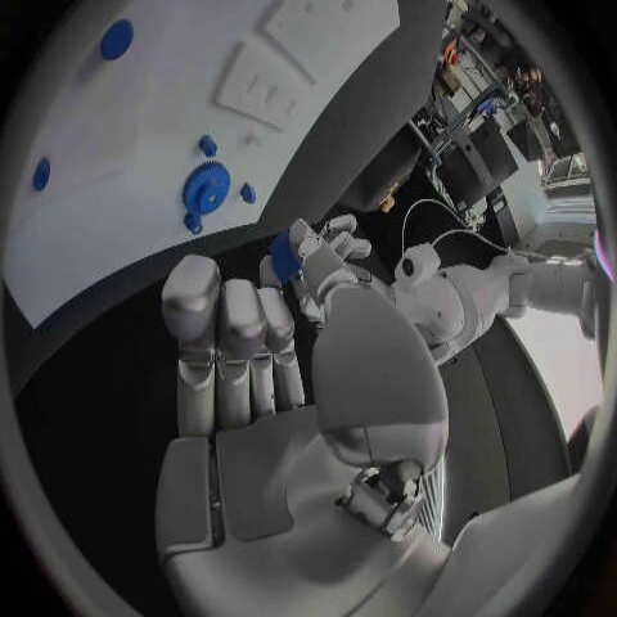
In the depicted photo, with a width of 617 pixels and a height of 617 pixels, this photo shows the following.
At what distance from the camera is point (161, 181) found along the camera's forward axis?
11.6 cm

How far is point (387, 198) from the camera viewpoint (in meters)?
1.560

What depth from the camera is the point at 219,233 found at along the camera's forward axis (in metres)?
0.272

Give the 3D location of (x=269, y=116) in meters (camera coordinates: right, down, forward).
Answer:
(-0.038, -0.169, 0.144)

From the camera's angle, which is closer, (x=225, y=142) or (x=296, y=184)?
(x=225, y=142)

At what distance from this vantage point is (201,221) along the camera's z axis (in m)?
0.206

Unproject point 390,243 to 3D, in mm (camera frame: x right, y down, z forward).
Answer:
(1359, -814, 2452)

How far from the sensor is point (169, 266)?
22.2 centimetres

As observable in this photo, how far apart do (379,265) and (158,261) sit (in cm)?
252.6

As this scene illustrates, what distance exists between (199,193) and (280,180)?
0.173 metres

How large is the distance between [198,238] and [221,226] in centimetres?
4.1

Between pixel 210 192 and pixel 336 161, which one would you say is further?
pixel 336 161

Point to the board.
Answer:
[142,193]

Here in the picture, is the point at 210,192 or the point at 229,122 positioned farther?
the point at 210,192

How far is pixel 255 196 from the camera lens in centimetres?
22.6

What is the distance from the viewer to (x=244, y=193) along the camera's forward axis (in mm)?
219

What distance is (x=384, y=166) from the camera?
957mm

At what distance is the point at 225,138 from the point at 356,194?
3.887 ft
